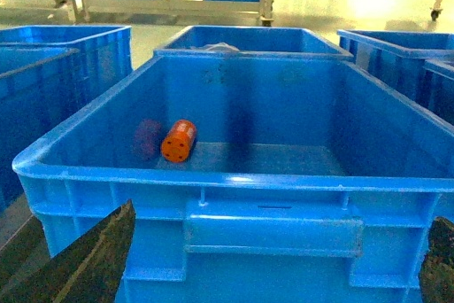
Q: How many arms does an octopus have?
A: Eight
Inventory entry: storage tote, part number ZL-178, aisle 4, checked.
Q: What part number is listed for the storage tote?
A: ZL-178
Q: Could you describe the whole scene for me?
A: Several blue plastic bins are grouped together, with one in the middle facing the camera. That bin is mostly empty except for a small, orange, rounded object near its left side. Dark gripper fingers show at the lower left and right edges, and the background is pale.
Q: Please work out how wide the orange cap at (180, 141) is. Reply in plain English.
A: Looks like 4.4 centimetres.
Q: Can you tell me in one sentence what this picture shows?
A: A blue plastic bin holding a small orange cylindrical object sits among other blue bins, with dark gripper fingers at the lower edges of the view.
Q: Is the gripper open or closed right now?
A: It's open.
